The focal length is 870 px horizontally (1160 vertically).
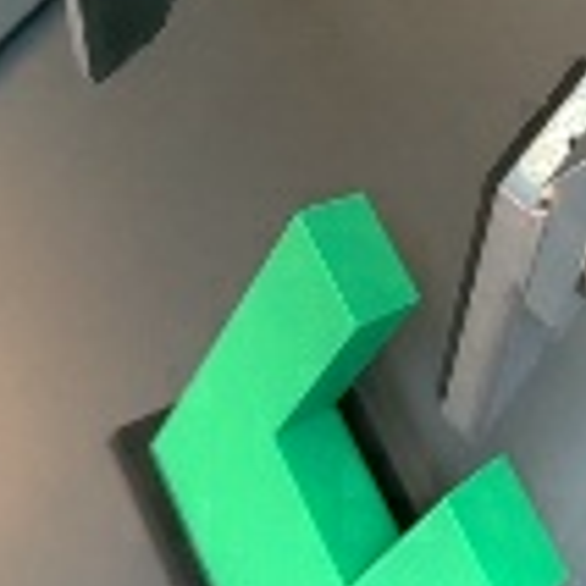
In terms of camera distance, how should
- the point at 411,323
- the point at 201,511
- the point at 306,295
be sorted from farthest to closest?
the point at 411,323, the point at 201,511, the point at 306,295

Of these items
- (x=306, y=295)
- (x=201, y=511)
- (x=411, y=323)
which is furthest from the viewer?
(x=411, y=323)

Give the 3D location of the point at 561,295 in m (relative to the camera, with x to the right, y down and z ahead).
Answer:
(0.035, 0.000, 0.114)

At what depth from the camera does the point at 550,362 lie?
312mm

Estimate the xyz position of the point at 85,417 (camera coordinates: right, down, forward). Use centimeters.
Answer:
(-8.3, 3.8, 34.1)

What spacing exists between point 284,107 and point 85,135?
85 mm

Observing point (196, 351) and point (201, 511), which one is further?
point (196, 351)

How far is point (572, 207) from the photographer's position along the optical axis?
106 mm

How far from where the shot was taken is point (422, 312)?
12.73 inches

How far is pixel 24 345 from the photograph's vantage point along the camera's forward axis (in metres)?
0.35

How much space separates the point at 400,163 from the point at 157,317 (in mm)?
105

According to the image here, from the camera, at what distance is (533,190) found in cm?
11.0

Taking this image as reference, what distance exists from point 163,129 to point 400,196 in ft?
0.33

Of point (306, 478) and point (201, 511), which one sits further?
point (201, 511)

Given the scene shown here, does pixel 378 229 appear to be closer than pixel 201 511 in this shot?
Yes

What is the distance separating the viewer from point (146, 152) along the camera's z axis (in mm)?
355

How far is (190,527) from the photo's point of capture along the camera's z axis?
29.3 centimetres

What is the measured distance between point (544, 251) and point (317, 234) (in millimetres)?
132

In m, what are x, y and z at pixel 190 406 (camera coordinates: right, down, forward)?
(-0.034, 0.028, 0.284)

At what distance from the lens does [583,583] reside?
0.30 meters

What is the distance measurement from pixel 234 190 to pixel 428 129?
7.7cm

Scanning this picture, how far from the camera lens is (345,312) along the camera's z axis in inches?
9.18

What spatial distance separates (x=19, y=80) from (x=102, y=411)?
0.385 ft
